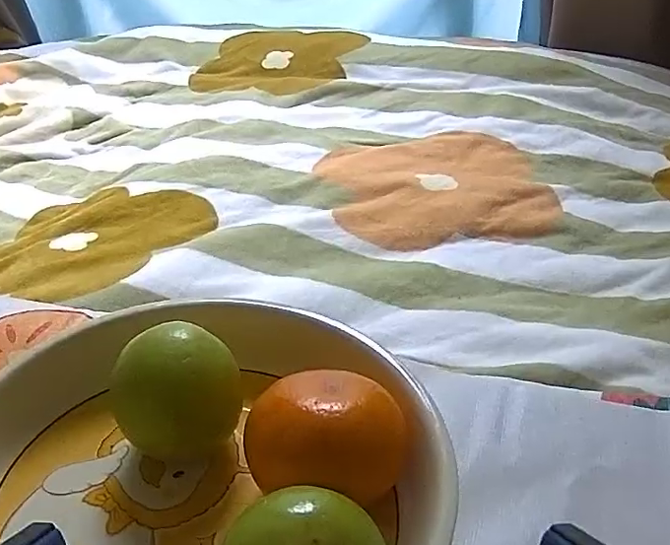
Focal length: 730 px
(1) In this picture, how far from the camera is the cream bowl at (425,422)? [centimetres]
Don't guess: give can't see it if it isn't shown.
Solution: It's about 25.7 cm away.
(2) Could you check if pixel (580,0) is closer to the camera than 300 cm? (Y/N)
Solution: Y
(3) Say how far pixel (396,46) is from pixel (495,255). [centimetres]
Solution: I'd say 55.5 cm.
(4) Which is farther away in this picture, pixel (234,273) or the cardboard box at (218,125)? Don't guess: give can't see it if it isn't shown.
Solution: can't see it
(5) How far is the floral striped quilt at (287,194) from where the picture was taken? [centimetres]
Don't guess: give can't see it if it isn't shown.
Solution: It's 81.7 cm away.
